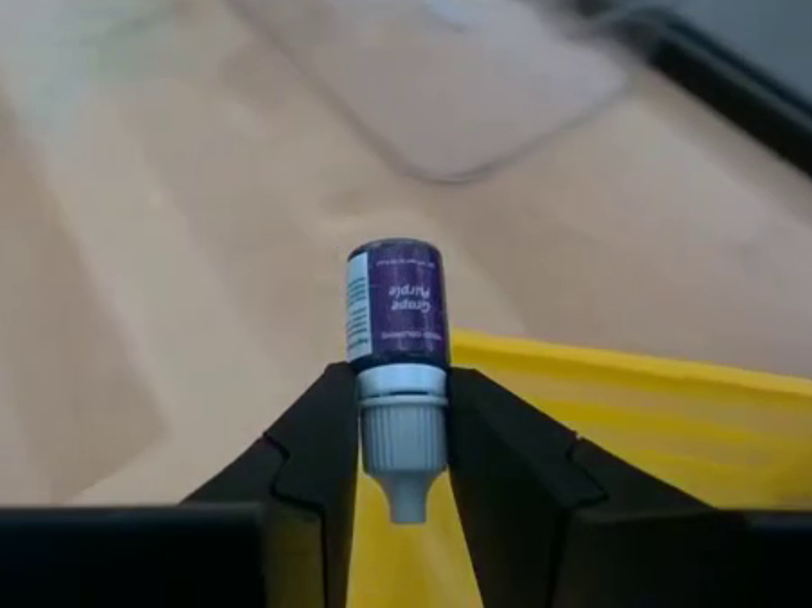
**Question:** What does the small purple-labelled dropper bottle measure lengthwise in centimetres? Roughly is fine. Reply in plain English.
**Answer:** The maximum extent of the small purple-labelled dropper bottle is roughly 5 cm.

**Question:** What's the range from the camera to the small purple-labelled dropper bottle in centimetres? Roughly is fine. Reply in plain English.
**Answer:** The small purple-labelled dropper bottle sits 10 cm from the camera.

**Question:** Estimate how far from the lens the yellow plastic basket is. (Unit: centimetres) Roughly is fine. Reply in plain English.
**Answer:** The camera's distance to the yellow plastic basket comes out to 18 cm.

